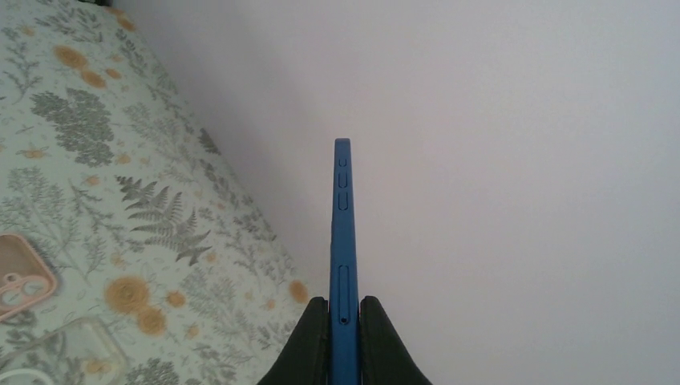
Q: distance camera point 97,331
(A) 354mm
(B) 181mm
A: A
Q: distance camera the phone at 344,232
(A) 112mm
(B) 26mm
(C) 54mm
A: A
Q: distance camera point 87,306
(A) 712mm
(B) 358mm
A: B
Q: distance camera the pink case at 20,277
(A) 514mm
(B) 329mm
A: B
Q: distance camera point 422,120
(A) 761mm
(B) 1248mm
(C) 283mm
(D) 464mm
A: D
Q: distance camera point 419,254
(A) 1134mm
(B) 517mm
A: B
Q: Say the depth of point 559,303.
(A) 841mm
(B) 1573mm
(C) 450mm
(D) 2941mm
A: C
